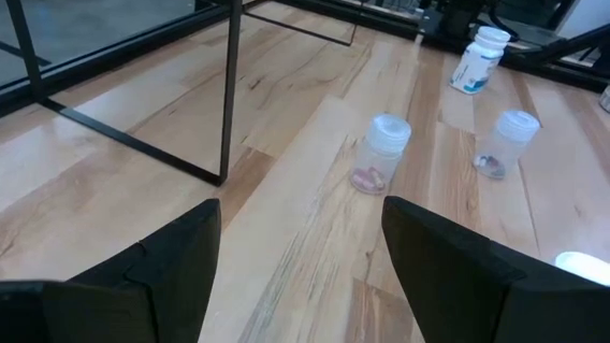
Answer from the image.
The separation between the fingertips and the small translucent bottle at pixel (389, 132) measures 18.1 centimeters.
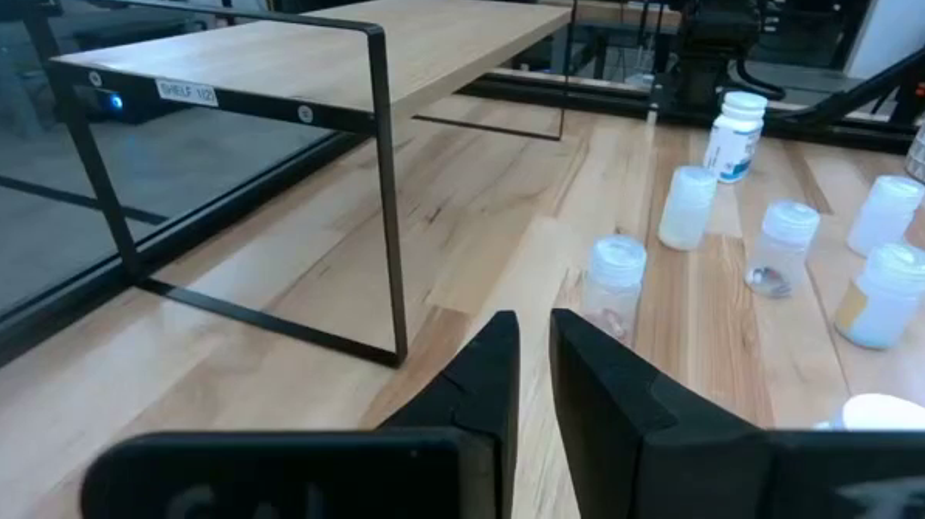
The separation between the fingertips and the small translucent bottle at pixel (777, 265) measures 31.2 centimeters.
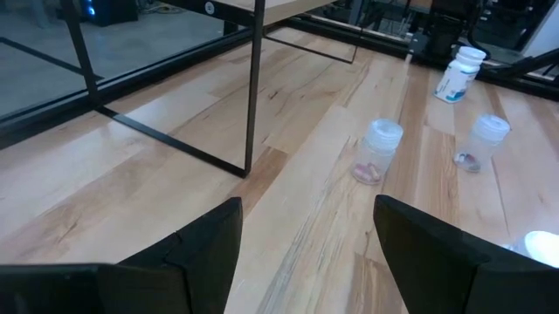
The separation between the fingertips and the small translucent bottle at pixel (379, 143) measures 17.7 centimeters.
